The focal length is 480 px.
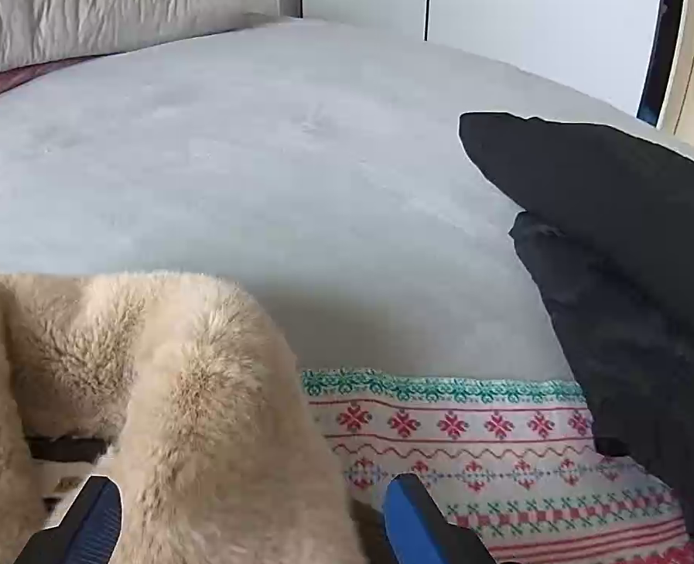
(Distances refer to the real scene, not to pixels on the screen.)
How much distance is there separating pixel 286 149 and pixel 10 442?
405mm

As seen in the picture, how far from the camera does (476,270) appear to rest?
0.35 metres

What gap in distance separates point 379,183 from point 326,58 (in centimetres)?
51.7

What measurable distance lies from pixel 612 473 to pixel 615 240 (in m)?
0.16

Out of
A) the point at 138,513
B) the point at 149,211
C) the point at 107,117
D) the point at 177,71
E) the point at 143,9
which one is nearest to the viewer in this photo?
the point at 138,513

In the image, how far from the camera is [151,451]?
0.451ft

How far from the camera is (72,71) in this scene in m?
0.86

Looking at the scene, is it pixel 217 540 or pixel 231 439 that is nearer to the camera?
pixel 217 540

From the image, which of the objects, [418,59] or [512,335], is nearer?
[512,335]

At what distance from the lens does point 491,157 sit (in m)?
0.38

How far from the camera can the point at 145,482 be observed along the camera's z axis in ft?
0.43

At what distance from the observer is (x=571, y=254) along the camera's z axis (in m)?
0.33

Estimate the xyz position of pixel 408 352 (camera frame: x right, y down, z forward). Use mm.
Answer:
(38, 42, 287)

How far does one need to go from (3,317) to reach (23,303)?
1.4cm

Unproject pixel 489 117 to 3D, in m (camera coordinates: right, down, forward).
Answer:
(0.127, -0.145, 0.388)

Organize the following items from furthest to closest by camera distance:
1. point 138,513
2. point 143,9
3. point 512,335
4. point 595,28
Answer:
point 595,28
point 143,9
point 512,335
point 138,513

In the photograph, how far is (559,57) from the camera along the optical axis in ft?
5.09

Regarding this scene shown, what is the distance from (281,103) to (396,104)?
0.521ft

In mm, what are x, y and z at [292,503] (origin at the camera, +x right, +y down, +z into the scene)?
(-16, 72, 143)

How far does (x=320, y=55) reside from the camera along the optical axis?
2.840ft

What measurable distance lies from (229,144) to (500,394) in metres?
0.39

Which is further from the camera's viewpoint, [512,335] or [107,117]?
[107,117]

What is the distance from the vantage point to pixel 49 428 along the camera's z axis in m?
0.20
